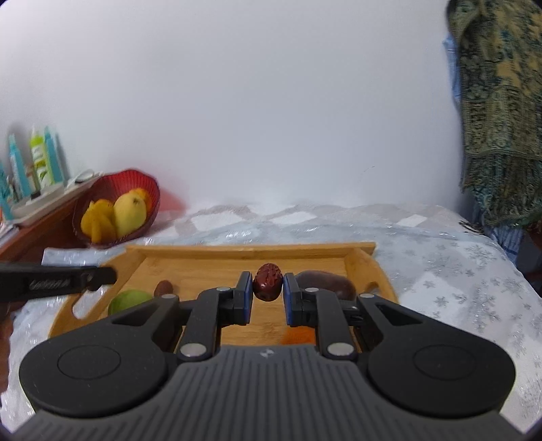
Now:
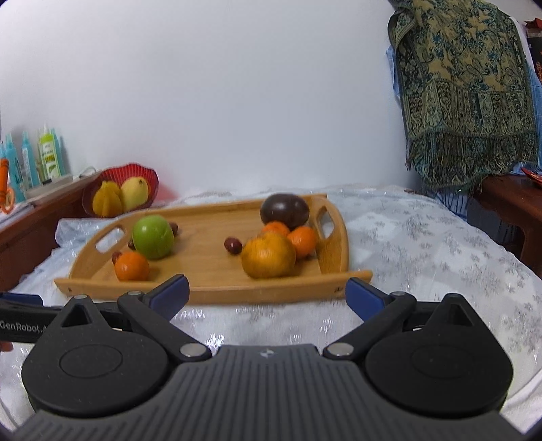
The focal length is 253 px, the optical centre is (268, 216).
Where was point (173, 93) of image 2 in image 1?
[177, 83]
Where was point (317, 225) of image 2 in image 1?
hidden
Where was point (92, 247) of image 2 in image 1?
[69, 313]
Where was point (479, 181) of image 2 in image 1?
[539, 218]
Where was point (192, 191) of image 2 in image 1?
[203, 204]
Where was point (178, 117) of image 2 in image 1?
[184, 113]
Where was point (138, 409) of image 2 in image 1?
on the gripper
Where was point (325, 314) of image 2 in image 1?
out of view
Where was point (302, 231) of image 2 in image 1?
hidden
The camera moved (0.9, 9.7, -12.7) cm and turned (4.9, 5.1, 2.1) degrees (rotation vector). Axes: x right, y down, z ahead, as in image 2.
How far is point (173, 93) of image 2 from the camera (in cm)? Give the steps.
In image 1: (177, 83)
Lens distortion: too large to triangulate
Depth by eye ≈ 62.2 cm
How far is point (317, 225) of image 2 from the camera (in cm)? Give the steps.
In image 1: hidden, so can't triangulate
Depth by eye ≈ 34.7 cm
